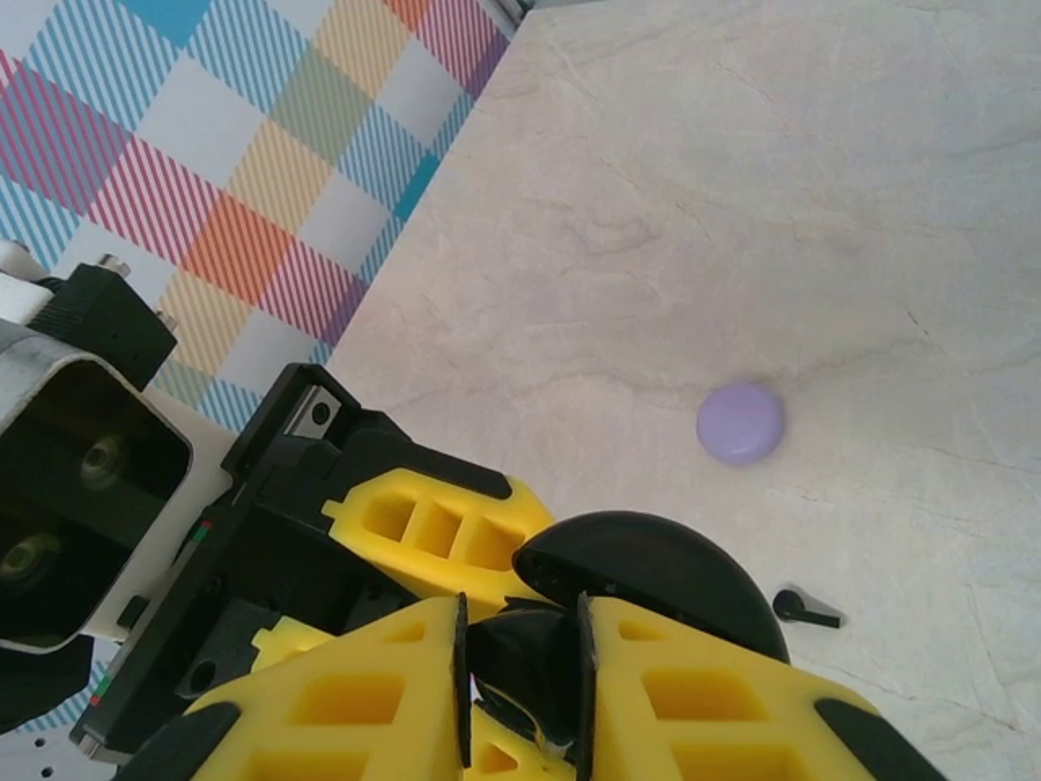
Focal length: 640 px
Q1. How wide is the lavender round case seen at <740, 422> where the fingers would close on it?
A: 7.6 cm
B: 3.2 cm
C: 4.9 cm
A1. C: 4.9 cm

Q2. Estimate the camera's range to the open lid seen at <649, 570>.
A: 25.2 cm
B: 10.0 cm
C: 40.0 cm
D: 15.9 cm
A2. B: 10.0 cm

